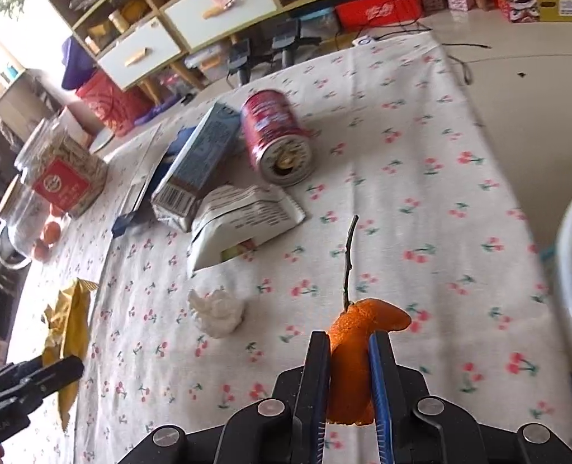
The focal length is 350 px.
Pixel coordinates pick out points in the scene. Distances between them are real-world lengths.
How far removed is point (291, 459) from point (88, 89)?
168.3 cm

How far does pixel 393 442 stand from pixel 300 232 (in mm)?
197

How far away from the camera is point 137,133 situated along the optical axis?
4.698 ft

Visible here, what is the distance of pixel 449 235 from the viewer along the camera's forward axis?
7.80 inches

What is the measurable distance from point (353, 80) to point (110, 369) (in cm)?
37.0

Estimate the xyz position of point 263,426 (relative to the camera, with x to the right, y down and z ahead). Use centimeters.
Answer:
(-0.6, 4.2, 6.8)

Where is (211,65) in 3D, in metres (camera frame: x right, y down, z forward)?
(-0.312, -0.641, 1.207)

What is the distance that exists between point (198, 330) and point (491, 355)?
20.4 centimetres

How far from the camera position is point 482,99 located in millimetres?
637

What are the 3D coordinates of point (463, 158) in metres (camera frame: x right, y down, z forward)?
(0.127, -0.056, 0.224)

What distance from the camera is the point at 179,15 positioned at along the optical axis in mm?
992

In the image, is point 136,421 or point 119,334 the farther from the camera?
point 119,334

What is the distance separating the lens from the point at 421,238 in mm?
205

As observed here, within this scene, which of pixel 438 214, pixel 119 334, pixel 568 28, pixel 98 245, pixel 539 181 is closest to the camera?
pixel 438 214

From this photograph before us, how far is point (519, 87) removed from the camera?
23.95 inches

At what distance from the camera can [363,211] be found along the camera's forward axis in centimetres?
23.4

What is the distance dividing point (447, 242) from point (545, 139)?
1.791 feet

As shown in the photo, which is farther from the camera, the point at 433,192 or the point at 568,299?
the point at 433,192

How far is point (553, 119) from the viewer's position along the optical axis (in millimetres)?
527

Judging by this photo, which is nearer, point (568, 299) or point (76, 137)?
point (568, 299)

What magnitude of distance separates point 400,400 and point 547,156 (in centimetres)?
65.0

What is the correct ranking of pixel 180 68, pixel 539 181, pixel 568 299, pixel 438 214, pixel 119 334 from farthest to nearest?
pixel 180 68, pixel 539 181, pixel 119 334, pixel 438 214, pixel 568 299

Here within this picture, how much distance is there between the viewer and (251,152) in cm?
26.7
